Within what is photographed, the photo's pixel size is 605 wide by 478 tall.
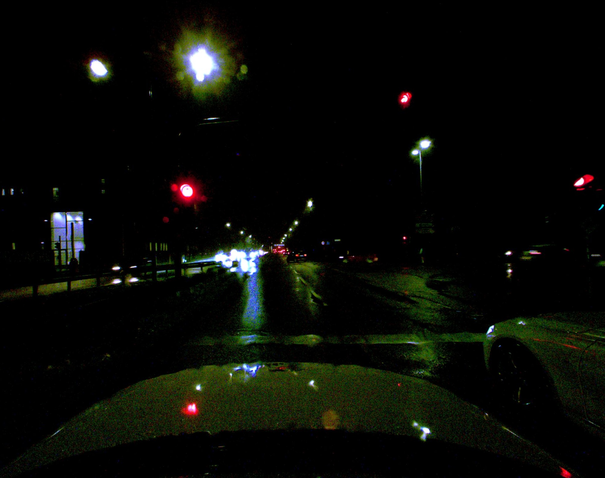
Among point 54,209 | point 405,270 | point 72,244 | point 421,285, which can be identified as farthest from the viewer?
point 54,209

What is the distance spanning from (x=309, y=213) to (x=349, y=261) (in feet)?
120

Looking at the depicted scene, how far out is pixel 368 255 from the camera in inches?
1287

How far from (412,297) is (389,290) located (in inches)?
59.8

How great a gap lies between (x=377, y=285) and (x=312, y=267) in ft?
42.1

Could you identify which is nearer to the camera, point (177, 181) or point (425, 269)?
point (177, 181)

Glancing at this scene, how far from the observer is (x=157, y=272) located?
12.8m

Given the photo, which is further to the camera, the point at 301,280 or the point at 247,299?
the point at 301,280

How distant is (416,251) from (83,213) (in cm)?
5060

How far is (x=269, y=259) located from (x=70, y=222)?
23838mm

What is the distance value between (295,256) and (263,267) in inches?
209

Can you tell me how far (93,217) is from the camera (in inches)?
1578

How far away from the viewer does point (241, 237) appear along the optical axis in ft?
136

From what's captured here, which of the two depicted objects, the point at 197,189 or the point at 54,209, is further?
the point at 54,209

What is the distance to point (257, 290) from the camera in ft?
37.9

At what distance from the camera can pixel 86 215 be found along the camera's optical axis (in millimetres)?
39977

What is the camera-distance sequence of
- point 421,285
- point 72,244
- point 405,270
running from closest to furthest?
point 421,285 → point 405,270 → point 72,244

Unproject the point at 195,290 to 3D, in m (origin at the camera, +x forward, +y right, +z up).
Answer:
(9.77, -3.70, -1.73)

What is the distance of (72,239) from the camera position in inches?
1043

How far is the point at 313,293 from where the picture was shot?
1088 centimetres

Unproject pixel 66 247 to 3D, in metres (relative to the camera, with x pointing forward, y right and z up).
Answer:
(26.17, -22.54, -0.75)

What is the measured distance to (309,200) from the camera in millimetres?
59443

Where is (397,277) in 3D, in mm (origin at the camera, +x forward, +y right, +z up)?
(16293, 5069, -2050)
